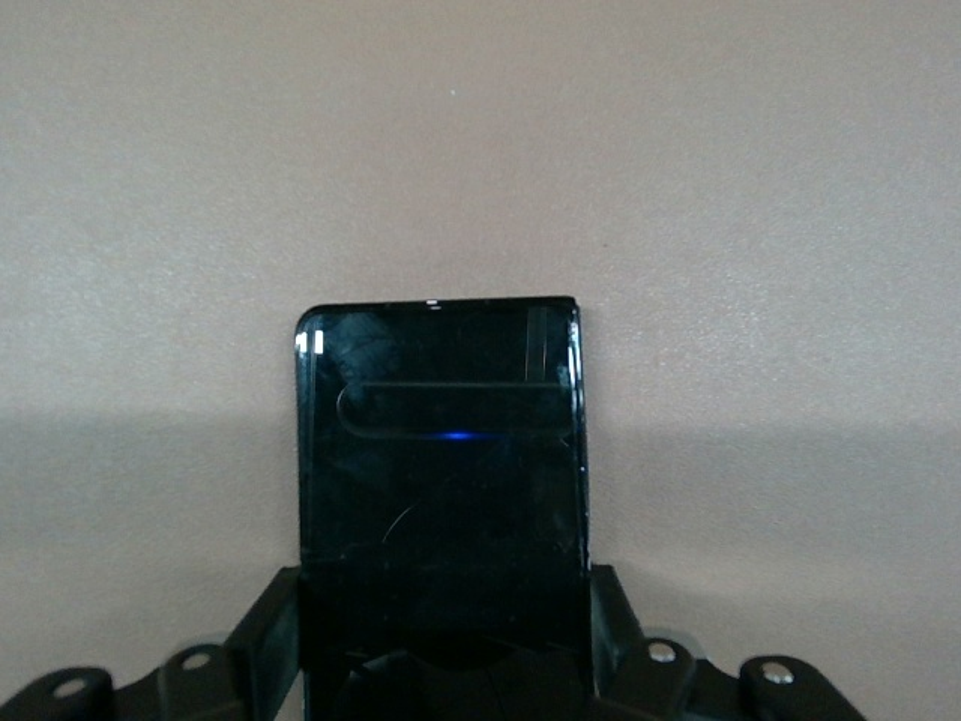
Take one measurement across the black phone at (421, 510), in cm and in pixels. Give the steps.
Physical span ≈ 6.8 cm
Endpoints: (301, 513), (586, 506)
Span in pixels = √((586 − 301)² + (513 − 506)²) = 285 px
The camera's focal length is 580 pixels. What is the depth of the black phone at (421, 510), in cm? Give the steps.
Distance from the camera = focal length × physical span / span in pixels = 580 × 6.8 / 285 = 13.8 cm
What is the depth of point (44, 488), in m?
0.145
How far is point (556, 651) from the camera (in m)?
0.138
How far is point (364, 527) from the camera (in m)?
0.139
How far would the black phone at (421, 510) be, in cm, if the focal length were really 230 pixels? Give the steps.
Distance from the camera = focal length × physical span / span in pixels = 230 × 6.8 / 285 = 5.5 cm
